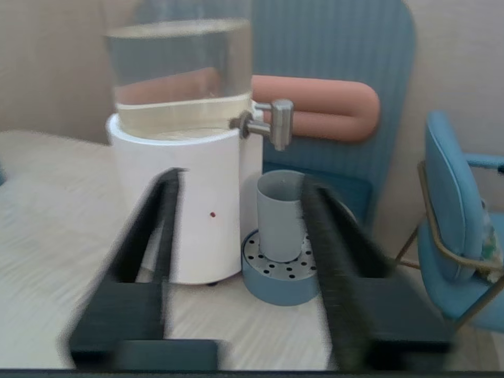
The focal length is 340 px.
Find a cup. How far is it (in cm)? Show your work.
Position in the image: (278, 185)
Edges: (279, 170), (282, 262)
Size in pixels = sqrt((282 - 279)^2 + (262 - 170)^2) = 92 px
True size ≈ 13.2 cm
Depth = focal length * true size / size in pixels = 340 * 13.2 / 92 = 48.8 cm
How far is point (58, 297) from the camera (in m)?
0.554
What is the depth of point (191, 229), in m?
0.479
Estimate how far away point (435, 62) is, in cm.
107.2
